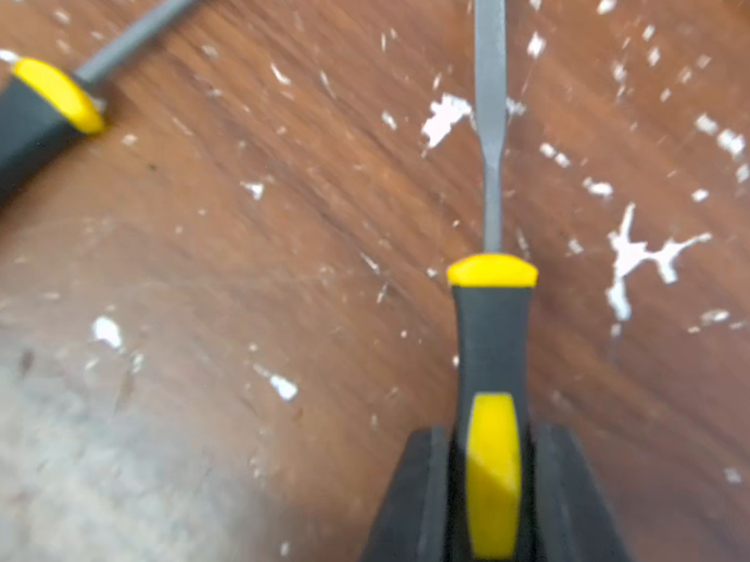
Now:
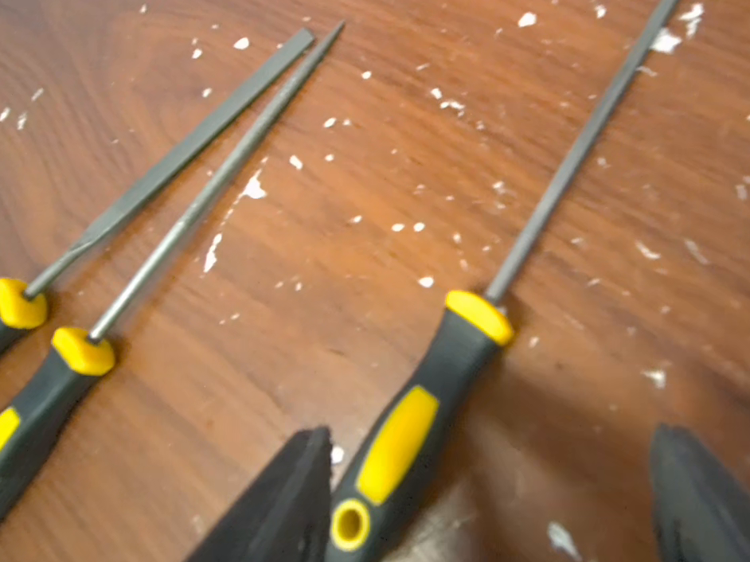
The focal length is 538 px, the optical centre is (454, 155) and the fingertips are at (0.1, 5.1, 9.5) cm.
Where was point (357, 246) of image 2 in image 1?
out of view
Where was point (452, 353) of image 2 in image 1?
[8, 124]
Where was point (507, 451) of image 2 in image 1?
[67, 243]
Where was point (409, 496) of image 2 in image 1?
out of view
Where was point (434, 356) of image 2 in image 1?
out of view
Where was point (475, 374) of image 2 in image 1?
[37, 155]
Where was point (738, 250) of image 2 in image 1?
[365, 90]
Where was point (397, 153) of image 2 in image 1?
out of view
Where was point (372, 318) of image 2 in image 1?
out of view
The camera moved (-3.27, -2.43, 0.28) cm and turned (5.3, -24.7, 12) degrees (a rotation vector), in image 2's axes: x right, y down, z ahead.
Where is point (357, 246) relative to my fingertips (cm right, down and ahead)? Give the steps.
In image 1: out of view, so can't triangulate
Depth ~ 15.2 cm
Right of the camera ~ -2.8 cm
Down from the camera ~ 2.4 cm
Offset = (right, down, depth) - fingertips = (-2.8, 2.4, 15.2) - (0.1, 5.1, 9.5) = (-2.9, -2.7, 5.7) cm
Between the fingers? no
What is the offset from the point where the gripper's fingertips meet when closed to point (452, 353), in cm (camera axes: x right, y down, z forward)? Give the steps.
In image 1: (8, 124)
Lens distortion: small
Without the rotation = (8, 124) rotated by (-5.3, 24.7, -12) degrees = (315, 229)
Shift in x = 315 - 452 = -137 px
Pixels from centre = 315 - 454 = -139 px
Depth = (focal length * move right - pixels from centre * move ahead) / shift = (538 * (-3.27) - (-139) * 0.28) / (-137) = (-1759.26 - (-38.92)) / (-137) = -1720.34 / (-137) = 12.6 cm
Right of the camera ~ -0.1 cm
Down from the camera ~ 4.3 cm
Offset = (right, down, depth) - fingertips = (-0.1, 4.3, 12.6) - (0.1, 5.1, 9.5) = (-0.2, -0.8, 3.1) cm
Between the fingers? no
